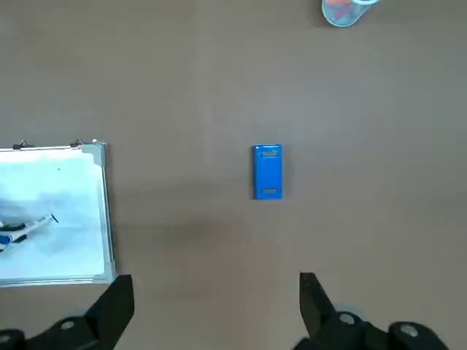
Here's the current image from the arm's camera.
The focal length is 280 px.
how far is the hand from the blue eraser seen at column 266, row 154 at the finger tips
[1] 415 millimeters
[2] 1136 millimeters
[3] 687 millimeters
[1] 415 millimeters
